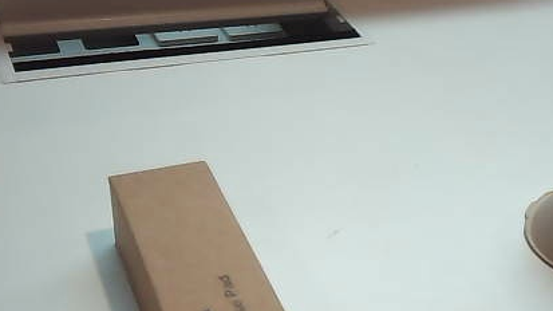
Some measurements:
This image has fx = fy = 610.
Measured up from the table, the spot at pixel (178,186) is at 67 millimeters.
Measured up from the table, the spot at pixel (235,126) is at 0 millimeters.
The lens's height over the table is 349 millimeters.
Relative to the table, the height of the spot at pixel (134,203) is 67 millimeters.
